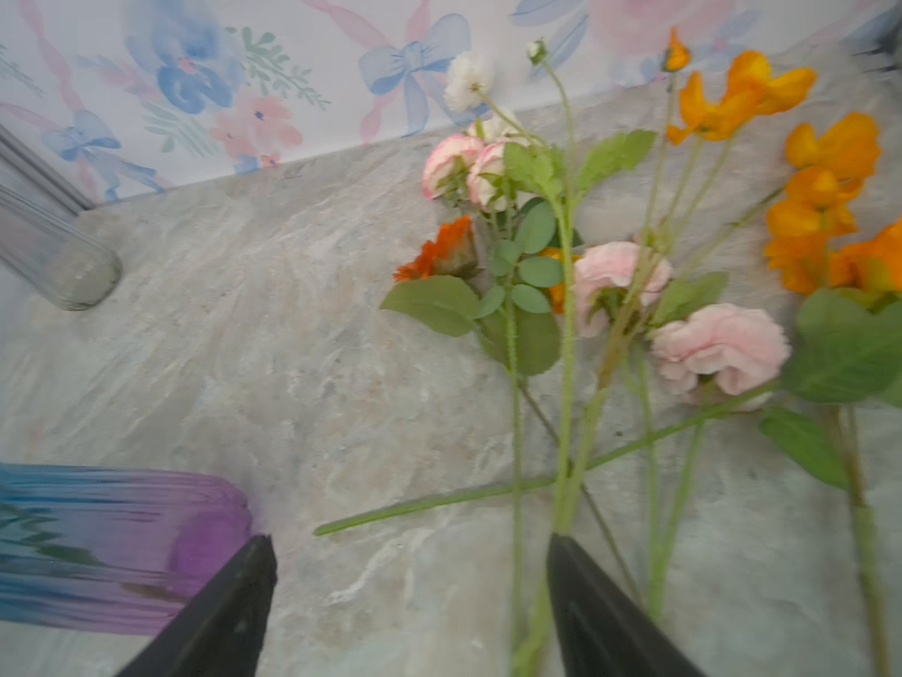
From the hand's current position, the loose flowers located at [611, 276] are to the right.
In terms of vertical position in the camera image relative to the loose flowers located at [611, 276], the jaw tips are further down.
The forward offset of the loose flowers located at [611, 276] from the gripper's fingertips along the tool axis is 207mm.
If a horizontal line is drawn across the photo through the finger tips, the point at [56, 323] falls above it.
